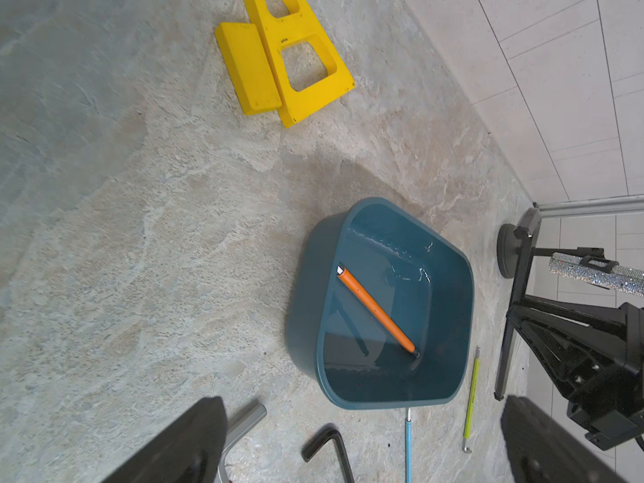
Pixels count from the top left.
Is the orange-sleeved hex key positioned to the left or right of the gripper in this frame?
Answer:
left
Report the horizontal and vertical correction that brings the gripper in line with the small yellow slab at pixel (239, 40). (Unit: millimetres) Digits only. Count right and up as positive.
Answer:
-95, 110
In gripper-forward terms, how far away is the small yellow slab at pixel (239, 40) from the tips in millimetres? Digits only.
Answer:
202
depth of the orange-sleeved hex key
(Unit: millimetres) Digits only.
Answer:
301
